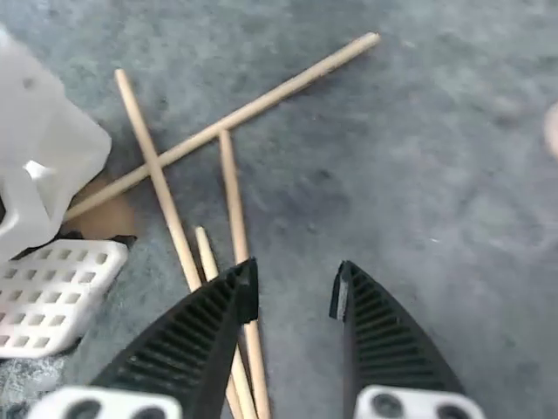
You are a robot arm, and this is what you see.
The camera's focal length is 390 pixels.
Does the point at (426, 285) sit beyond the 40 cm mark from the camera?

Nope

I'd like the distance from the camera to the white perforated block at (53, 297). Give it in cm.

I'd estimate 17.1 cm.

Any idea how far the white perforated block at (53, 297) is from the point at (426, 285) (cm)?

About 16.8 cm, straight-line.

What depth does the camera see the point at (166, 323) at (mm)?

Close to 96 mm.

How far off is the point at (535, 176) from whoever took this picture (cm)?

Roughly 19.9 cm from the viewpoint.

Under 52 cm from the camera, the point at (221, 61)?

Yep

